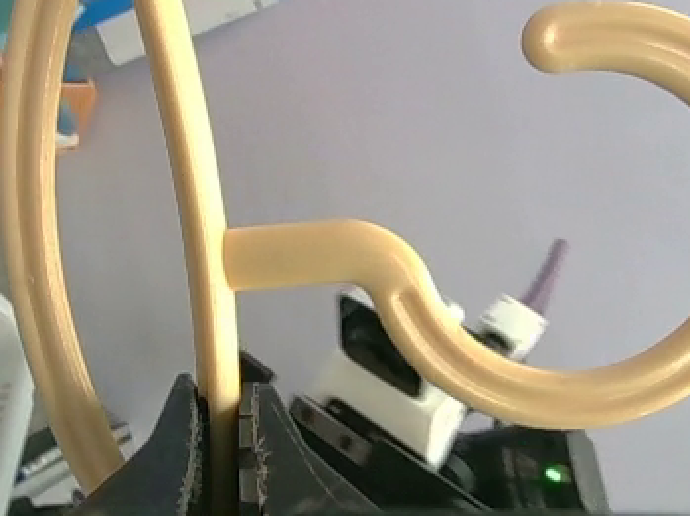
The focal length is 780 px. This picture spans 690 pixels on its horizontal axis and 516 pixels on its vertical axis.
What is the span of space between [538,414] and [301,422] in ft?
0.593

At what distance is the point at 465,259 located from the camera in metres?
0.811

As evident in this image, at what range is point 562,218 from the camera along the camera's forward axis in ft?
2.595

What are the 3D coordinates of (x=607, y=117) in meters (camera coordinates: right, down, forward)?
(0.245, -0.131, 0.775)

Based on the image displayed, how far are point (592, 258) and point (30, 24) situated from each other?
2.400ft

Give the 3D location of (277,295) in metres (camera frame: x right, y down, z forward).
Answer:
(-0.075, 0.042, 0.854)

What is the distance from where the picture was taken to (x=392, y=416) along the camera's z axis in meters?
0.296

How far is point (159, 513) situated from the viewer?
8.0cm

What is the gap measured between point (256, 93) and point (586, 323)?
0.411 m

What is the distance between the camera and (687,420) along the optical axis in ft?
2.564

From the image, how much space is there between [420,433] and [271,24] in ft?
2.058

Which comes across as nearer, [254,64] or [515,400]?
[515,400]

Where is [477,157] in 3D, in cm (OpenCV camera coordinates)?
(12.9, -9.9, 80.1)

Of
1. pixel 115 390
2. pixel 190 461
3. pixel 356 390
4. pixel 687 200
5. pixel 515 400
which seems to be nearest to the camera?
pixel 190 461

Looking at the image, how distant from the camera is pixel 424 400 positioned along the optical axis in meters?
0.291

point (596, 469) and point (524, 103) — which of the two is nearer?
point (596, 469)

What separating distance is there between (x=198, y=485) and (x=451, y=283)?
732mm

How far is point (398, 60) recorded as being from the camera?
805 millimetres

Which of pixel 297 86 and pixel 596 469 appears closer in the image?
pixel 596 469

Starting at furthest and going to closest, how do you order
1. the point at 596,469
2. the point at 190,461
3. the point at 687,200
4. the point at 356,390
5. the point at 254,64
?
1. the point at 254,64
2. the point at 687,200
3. the point at 596,469
4. the point at 356,390
5. the point at 190,461

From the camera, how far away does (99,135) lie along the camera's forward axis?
872mm

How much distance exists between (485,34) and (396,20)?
3.46 inches

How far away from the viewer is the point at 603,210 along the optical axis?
78.3 cm
